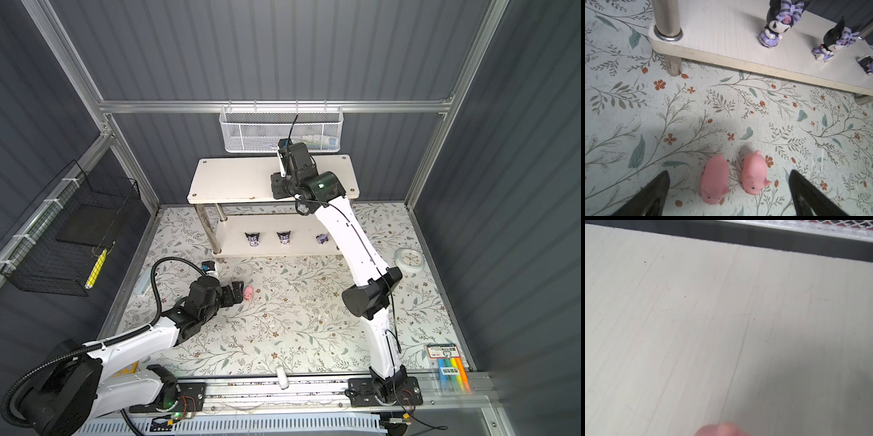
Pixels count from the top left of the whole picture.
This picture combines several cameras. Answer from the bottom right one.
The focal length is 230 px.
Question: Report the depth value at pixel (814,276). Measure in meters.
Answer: 0.163 meters.

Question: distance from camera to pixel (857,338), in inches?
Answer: 5.3 inches.

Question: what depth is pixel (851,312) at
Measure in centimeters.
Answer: 14.5 centimeters.

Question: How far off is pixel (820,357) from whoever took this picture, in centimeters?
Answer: 13.0 centimeters.

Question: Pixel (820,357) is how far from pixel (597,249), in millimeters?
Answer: 196 millimeters.

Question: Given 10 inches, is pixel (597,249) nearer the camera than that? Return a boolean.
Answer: True

